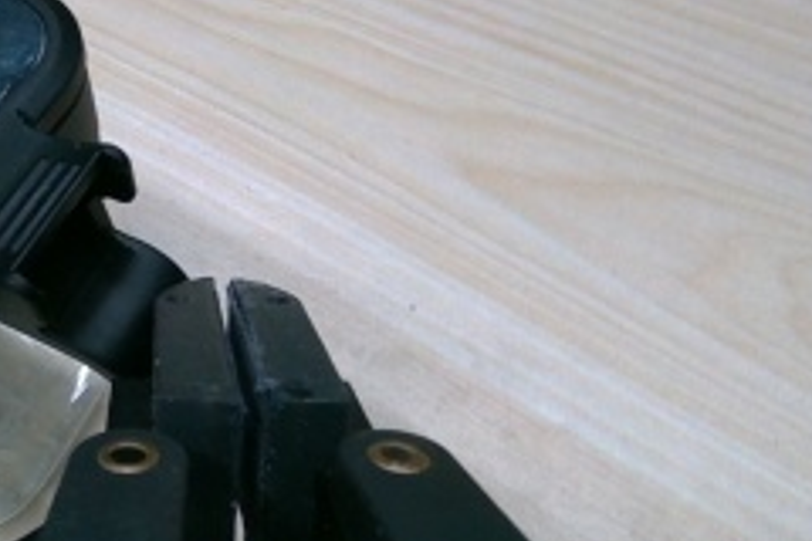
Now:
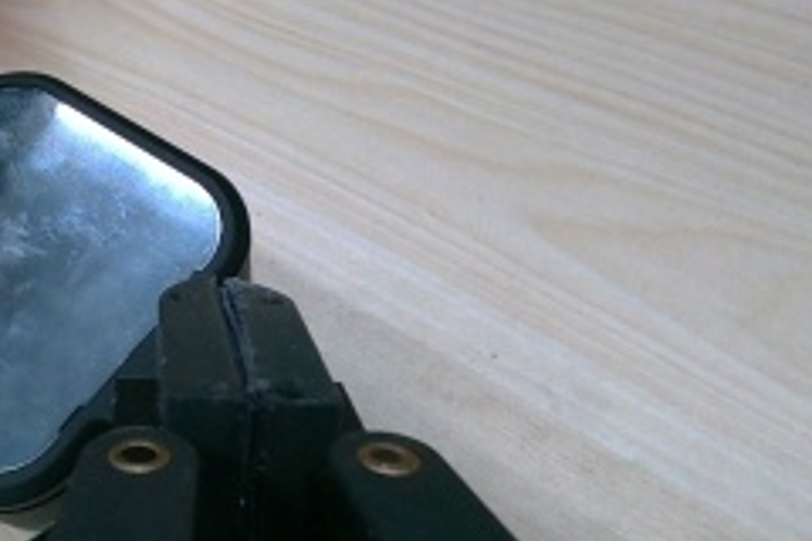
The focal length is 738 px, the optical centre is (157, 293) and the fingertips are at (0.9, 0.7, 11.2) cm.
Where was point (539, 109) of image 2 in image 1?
[474, 55]
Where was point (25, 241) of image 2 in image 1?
out of view
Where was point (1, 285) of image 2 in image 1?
out of view
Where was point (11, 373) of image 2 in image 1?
out of view
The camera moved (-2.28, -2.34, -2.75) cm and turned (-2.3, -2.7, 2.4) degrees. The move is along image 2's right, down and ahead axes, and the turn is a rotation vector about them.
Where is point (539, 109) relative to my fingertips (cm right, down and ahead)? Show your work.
Same point in image 1: (474, 55)
Lens distortion: small
Without the rotation = (474, 55) rotated by (2.3, 2.7, -2.4) degrees = (510, 2)
Shift in y = 2 - 109 = -107 px
Pixels from centre = 2 - 293 = -291 px
Depth = (focal length * move down - pixels from centre * move ahead) / shift = (738 * (-2.34) - (-291) * (-2.75)) / (-107) = (-1726.92 - 800.25) / (-107) = -2527.17 / (-107) = 23.6 cm
Right of the camera = (x - centre x) * depth / focal length = (539 - 157) * 23.6 / 738 = 12.2 cm
Down from the camera = (y - centre y) * depth / focal length = (109 - 293) * 23.6 / 738 = -5.9 cm
From the fingertips = (right, down, depth) - fingertips = (12.2, -5.9, 23.6) - (0.9, 0.7, 11.2) = (11.3, -6.6, 12.4) cm
Between the fingers? no
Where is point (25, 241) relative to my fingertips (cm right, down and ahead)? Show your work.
Same point in image 1: out of view, so can't triangulate
Depth by eye: about 13.7 cm
Right of the camera = (x - centre x) * depth / focal length = (25 - 157) * 13.7 / 738 = -2.5 cm
Down from the camera = (y - centre y) * depth / focal length = (241 - 293) * 13.7 / 738 = -1.0 cm
From the fingertips = (right, down, depth) - fingertips = (-2.5, -1.0, 13.7) - (0.9, 0.7, 11.2) = (-3.4, -1.7, 2.5) cm
Between the fingers? no
